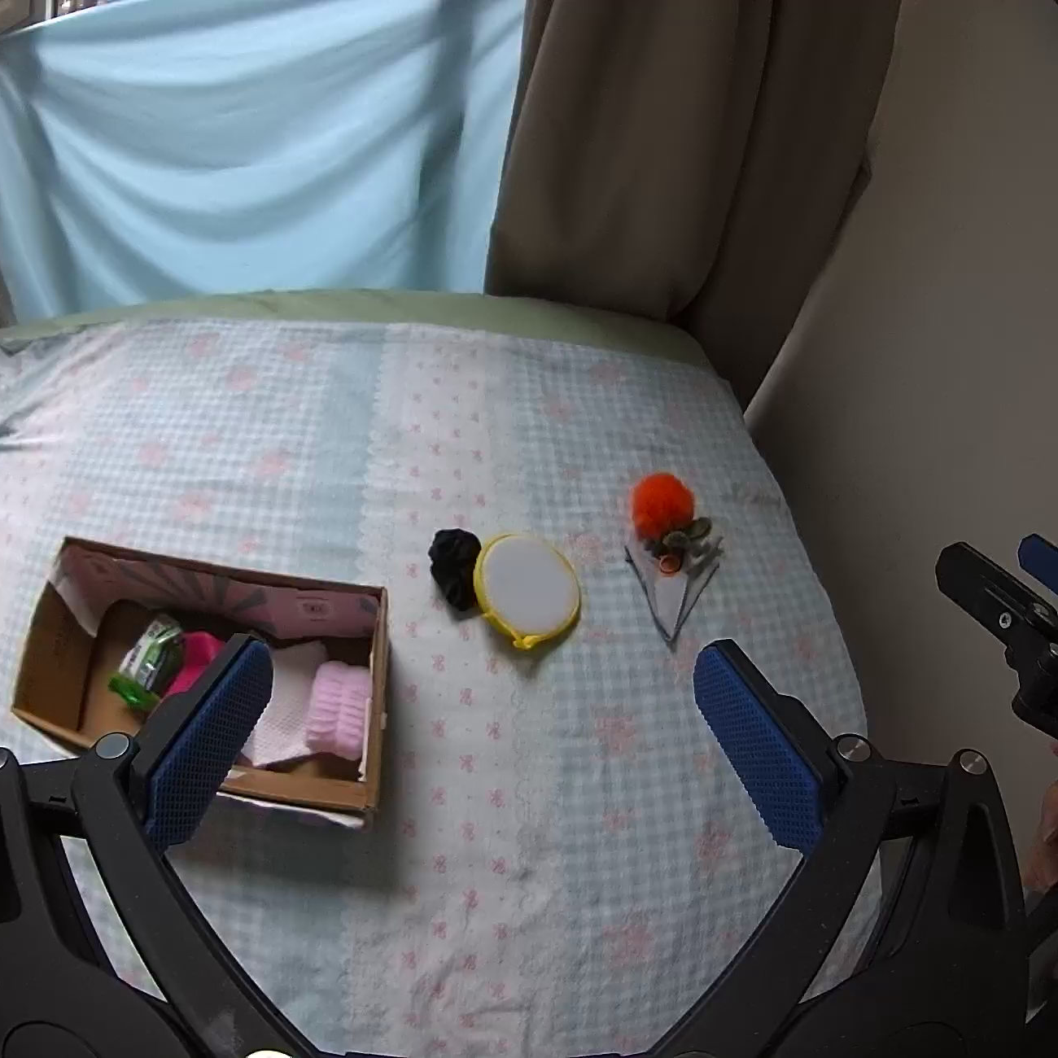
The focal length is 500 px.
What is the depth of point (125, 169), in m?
0.668
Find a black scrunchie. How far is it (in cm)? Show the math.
Pixel: (455, 562)
Opposite edges: (450, 610), (456, 528)
Apparent size = √((456 − 450)² + (610 − 528)²) = 82 px
Real size ≈ 7.8 cm
Depth = focal length × real size ÷ apparent size = 500 × 7.8 ÷ 82 = 47.6 cm
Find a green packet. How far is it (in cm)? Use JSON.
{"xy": [148, 660], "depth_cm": 34.2}
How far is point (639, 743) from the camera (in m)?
0.405
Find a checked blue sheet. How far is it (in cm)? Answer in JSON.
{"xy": [290, 424], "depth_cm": 58.2}
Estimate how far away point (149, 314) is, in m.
0.693
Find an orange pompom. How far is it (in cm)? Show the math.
Pixel: (661, 504)
Opposite edges: (654, 472), (668, 533)
Apparent size = √((668 − 654)² + (533 − 472)²) = 63 px
Real size ≈ 6.8 cm
Depth = focal length × real size ÷ apparent size = 500 × 6.8 ÷ 63 = 54.0 cm
